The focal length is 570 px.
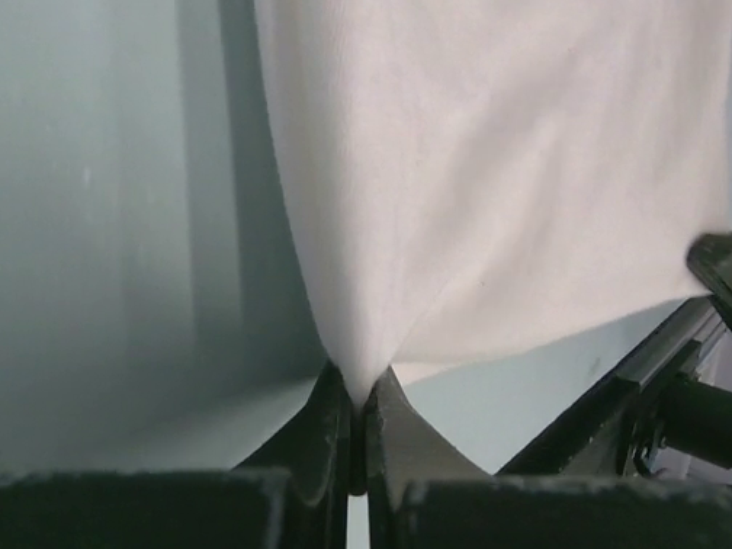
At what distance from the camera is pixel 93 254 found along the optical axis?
98 mm

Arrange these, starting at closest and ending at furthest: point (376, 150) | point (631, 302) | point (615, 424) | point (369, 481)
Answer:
point (369, 481) → point (376, 150) → point (631, 302) → point (615, 424)

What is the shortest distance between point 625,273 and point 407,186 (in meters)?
0.125

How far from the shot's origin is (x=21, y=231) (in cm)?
8.8

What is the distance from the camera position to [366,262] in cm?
12.1

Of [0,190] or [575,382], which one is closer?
[0,190]

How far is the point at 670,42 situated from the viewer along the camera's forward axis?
24.4 centimetres

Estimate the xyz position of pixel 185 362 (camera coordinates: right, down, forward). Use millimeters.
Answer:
(-38, 18, 117)

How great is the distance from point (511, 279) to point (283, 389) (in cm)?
8.4

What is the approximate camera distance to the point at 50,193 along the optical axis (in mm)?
91

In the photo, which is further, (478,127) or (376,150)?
(478,127)

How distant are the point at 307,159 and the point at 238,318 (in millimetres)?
38

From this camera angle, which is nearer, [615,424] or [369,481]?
[369,481]

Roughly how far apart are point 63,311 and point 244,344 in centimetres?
4.1

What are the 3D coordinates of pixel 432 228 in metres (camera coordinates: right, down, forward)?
(0.018, -0.012, 0.152)

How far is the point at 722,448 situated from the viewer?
0.437m

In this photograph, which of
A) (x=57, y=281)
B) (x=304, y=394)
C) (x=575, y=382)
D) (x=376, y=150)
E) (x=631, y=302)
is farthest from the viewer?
(x=575, y=382)

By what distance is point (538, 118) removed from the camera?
7.26 inches

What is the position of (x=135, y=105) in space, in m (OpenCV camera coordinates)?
(-0.039, -0.029, 0.098)

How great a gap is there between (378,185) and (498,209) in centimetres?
6.2

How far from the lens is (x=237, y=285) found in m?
0.123

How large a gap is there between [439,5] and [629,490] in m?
0.131

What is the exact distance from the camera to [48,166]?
9.0cm
